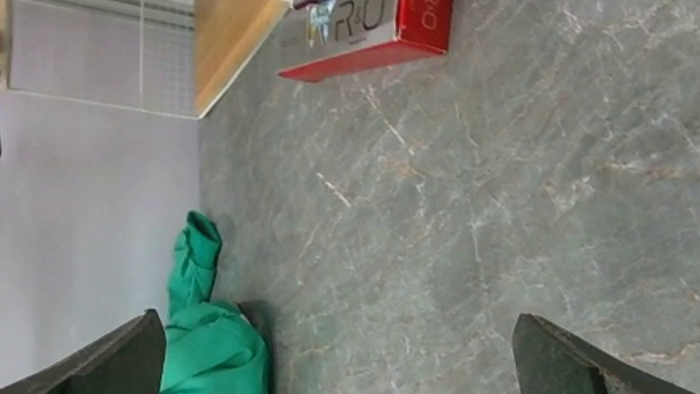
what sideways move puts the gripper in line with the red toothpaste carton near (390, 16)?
Roughly 1.2 in to the right for the red toothpaste carton near (390, 16).

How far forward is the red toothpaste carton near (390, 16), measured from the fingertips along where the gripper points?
10.7 in forward.

